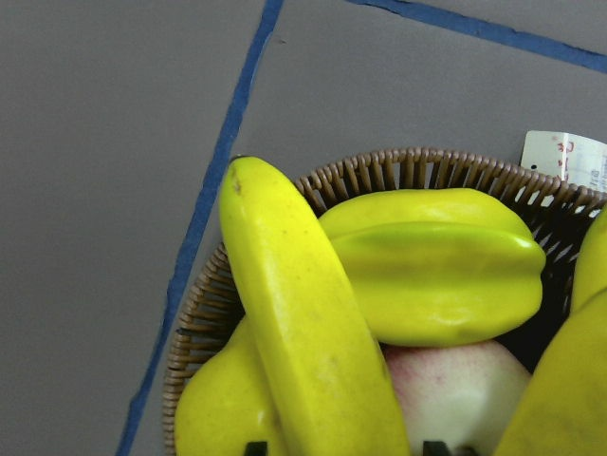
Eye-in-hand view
What's the camera depth reading for the ridged yellow-green starfruit at (x=436, y=266)? Answer in centimeters.
16.6 cm
At what distance from the camera does the pale pink round fruit at (x=455, y=389) appear? Answer in centimeters.
16.0 cm
What's the depth to the spot at pixel (x=9, y=249)? Answer in centimeters.
25.6 cm
In terms of depth, which comes first from the camera: the plump yellow pear-shaped fruit at (x=213, y=418) or the oval dark-brown woven wicker basket at (x=398, y=166)?
the plump yellow pear-shaped fruit
For the log: distance between the spot at pixel (x=262, y=251) and the pale pink round fruit at (x=455, y=389)? Answer in centimeters.
8.8 cm
Estimate how far from the lens the small paper tag at (x=569, y=158) is. Answer in centimeters.
22.8 cm
Could you estimate how far the spot at pixel (x=5, y=425) is from the camera? Answer in centimeters.
25.0 cm
Distance of the spot at pixel (x=216, y=66) from the lens? Answer in centimeters.
25.2 cm
